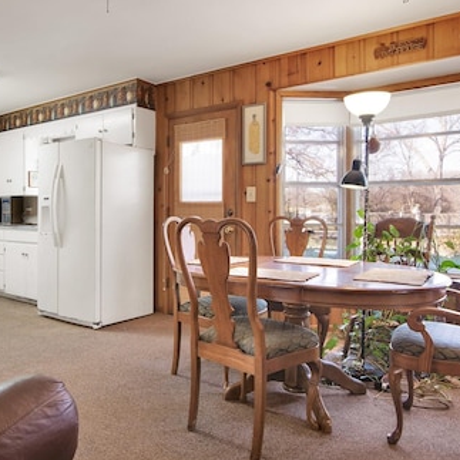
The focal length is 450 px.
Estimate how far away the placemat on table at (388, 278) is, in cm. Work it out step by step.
Edge pixels: (358, 273), (428, 279)
Actual span ~ 34.2 cm
Span in pixels = sqrt((428 - 358)**2 + (279 - 273)**2) = 70 px
Distance = focal length * actual span / span in pixels = 450 * 34.2 / 70 = 219.9 cm
